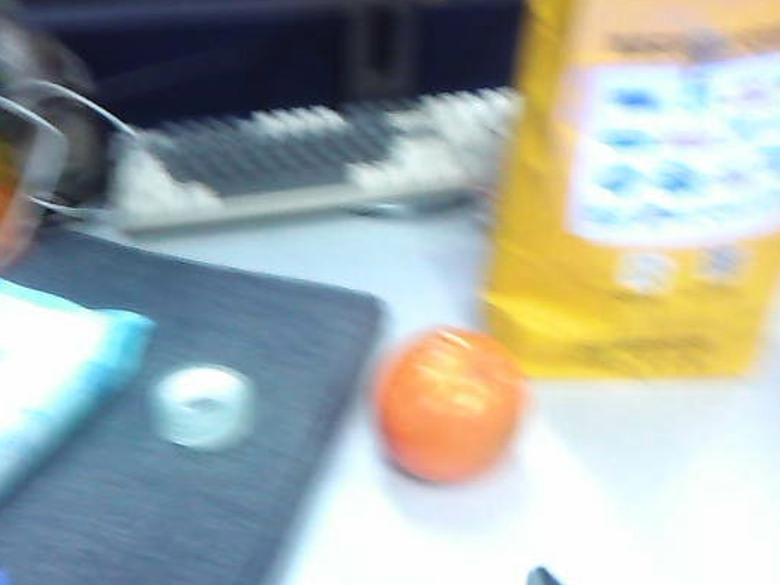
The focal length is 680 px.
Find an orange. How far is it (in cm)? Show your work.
Pixel: (452, 392)
Opposite edges: (387, 446), (513, 362)
Size in the image = sqrt((513 - 387)^2 + (446 - 362)^2) = 151 px
True size ≈ 7.3 cm
Distance = focal length * true size / size in the image = 680 * 7.3 / 151 = 32.9 cm
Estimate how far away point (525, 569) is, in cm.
31.3
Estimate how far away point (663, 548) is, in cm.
32.1
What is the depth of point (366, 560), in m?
0.318
